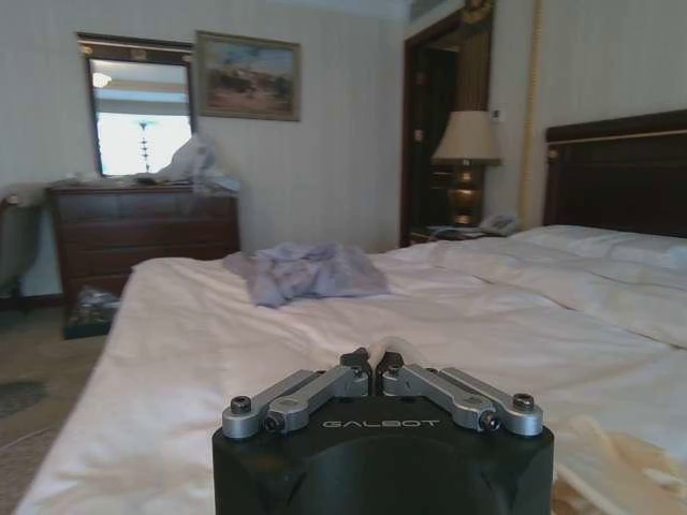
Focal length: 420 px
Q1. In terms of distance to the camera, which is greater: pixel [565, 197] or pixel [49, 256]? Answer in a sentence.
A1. It would be pixel [49, 256].

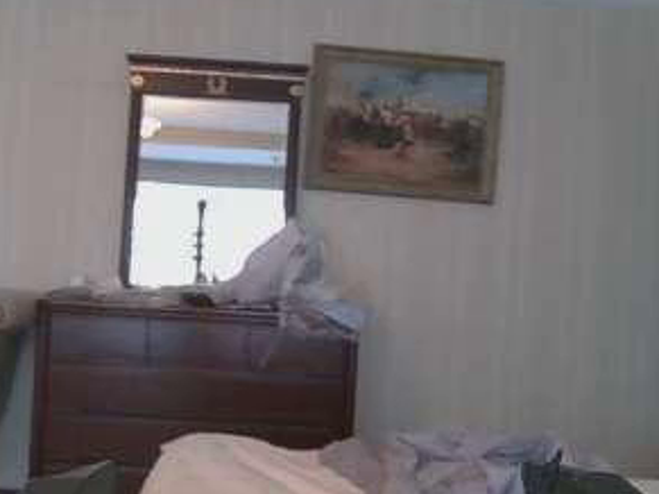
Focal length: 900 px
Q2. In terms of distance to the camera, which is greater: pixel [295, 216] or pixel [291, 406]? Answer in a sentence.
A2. It would be pixel [295, 216].

